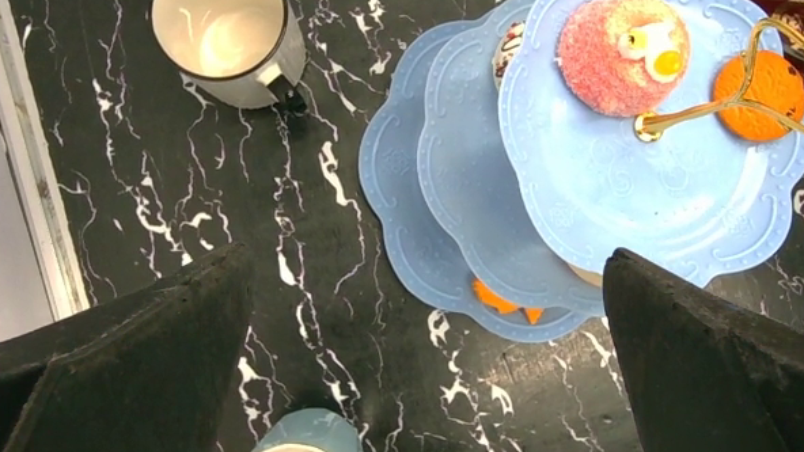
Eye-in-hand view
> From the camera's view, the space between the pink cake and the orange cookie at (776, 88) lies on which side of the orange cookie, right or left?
left
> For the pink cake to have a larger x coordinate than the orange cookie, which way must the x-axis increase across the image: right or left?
left
